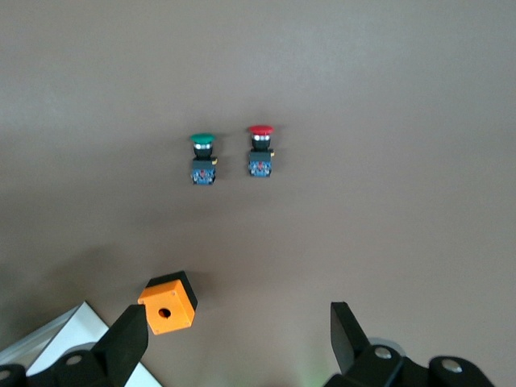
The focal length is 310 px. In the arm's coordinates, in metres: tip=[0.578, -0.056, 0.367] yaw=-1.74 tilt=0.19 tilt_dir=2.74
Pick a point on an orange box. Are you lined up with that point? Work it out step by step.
Orange box: pixel (169, 300)
Going straight down, the gripper lands at: (260, 168)
Error right in the image: about -0.156 m
Error up in the image: about -0.223 m
Image right, in the arm's axes = (cos(yaw), sin(yaw)) = (cos(-1.74), sin(-1.74)) = (-0.168, -0.986)
Image up, in the arm's axes = (-sin(yaw), cos(yaw)) = (0.986, -0.168)
Move = error right * image right + error up * image up = -0.156 * (-0.168, -0.986) + (-0.223) * (0.986, -0.168) = (-0.194, 0.191) m
Target = tip + move = (0.578, -0.056) + (-0.194, 0.191) = (0.384, 0.135) m
Distance to move = sqrt((-0.194)^2 + 0.191^2) = 0.272 m
Lined up (within 0.02 m)? 0.272 >= 0.02, so no
